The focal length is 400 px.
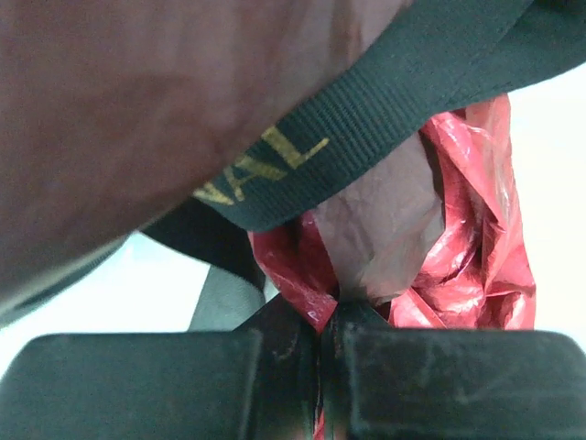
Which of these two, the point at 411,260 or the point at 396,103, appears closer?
the point at 396,103

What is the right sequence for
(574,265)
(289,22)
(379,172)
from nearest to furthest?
(289,22) → (379,172) → (574,265)

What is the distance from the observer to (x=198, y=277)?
0.15 meters

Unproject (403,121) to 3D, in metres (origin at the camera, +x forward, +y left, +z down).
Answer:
(0.085, -0.024, -0.022)

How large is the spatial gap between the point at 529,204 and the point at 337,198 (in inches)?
3.95

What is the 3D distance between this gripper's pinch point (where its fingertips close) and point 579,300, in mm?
140

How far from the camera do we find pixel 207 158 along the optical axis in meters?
0.09

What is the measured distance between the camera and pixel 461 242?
0.411 feet

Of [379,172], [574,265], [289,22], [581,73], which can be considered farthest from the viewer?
[574,265]

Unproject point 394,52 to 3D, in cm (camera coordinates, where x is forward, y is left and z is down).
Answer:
(8.3, -2.2, -3.6)

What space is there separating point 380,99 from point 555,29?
7.2 cm

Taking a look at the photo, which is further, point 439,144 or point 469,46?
point 439,144

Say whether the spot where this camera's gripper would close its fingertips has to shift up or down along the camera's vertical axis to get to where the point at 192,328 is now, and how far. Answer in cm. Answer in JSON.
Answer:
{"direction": "down", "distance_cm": 2.4}

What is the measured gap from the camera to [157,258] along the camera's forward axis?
0.469 feet

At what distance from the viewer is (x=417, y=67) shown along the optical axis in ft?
0.28

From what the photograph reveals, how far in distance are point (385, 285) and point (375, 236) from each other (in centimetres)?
1.7

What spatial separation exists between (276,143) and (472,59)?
49mm

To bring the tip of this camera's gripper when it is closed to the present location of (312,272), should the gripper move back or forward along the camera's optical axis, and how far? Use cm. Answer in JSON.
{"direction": "back", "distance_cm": 5.0}

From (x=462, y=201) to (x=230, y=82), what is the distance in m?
0.08

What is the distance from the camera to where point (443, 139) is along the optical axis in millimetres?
106

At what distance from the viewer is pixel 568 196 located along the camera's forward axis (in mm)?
152

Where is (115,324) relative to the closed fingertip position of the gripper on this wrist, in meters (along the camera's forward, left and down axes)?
(0.007, 0.077, 0.021)

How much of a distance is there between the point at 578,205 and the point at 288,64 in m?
0.14

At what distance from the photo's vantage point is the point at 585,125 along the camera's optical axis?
13.6cm

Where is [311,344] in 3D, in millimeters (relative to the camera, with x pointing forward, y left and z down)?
(85, -4, 27)

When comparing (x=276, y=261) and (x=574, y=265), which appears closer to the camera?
(x=276, y=261)

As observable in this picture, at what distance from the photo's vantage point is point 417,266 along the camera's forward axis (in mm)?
116
